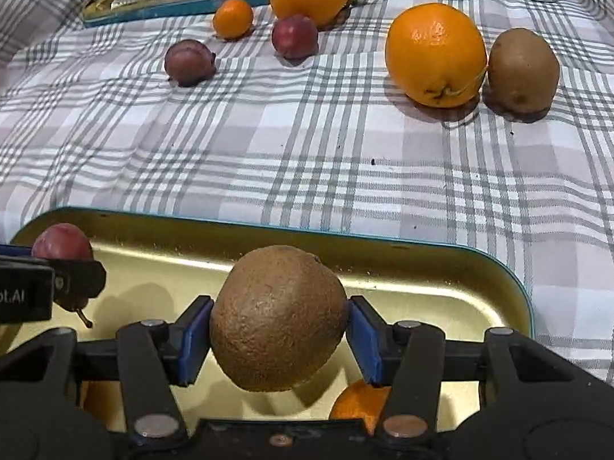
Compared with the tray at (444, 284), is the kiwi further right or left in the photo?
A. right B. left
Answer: B
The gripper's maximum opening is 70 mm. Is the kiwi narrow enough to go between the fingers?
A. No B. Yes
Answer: B
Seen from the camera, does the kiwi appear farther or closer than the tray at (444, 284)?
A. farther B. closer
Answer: B
